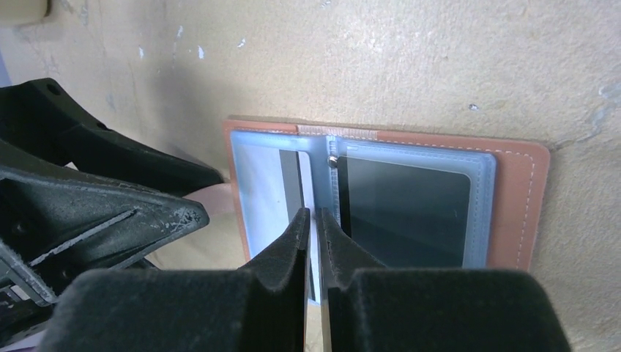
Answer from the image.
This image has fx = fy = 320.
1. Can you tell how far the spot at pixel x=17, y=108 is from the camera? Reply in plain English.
The depth is 17.4 cm.
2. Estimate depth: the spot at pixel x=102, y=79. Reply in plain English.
27.6 cm or so.
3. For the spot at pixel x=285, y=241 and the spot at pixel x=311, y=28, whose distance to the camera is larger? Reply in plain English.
The spot at pixel x=311, y=28 is further away.
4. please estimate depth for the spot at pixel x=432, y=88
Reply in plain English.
Depth: 11.4 cm.
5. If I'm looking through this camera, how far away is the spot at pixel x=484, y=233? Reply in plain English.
11.0 cm.
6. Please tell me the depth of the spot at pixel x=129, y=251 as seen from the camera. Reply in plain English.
Roughly 16.7 cm.
